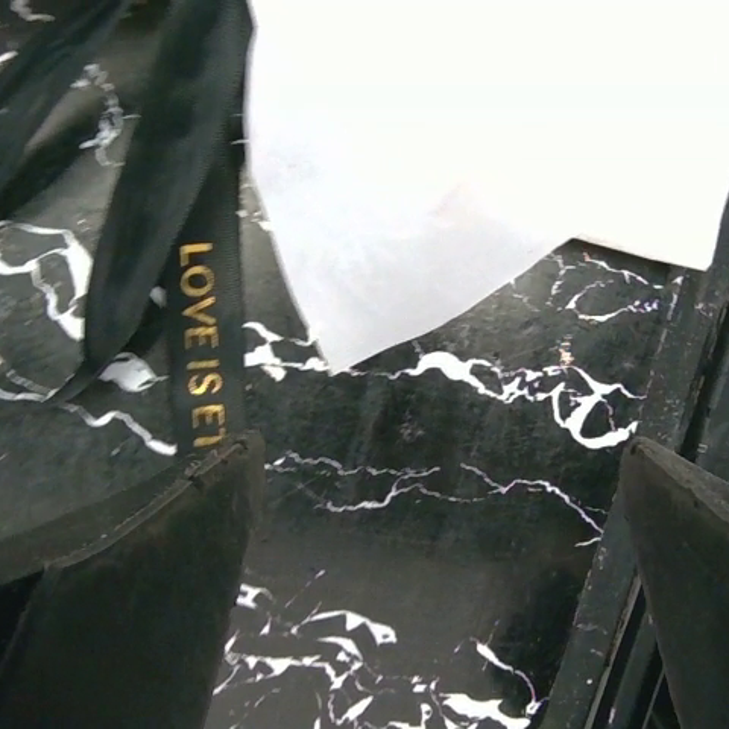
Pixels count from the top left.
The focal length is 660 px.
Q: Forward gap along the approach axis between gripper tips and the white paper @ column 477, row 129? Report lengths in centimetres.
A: 8.7 cm
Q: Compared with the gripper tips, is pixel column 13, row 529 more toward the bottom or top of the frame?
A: bottom
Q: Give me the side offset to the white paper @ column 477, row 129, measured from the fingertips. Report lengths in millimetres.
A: 10 mm right
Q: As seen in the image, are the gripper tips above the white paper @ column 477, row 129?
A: no
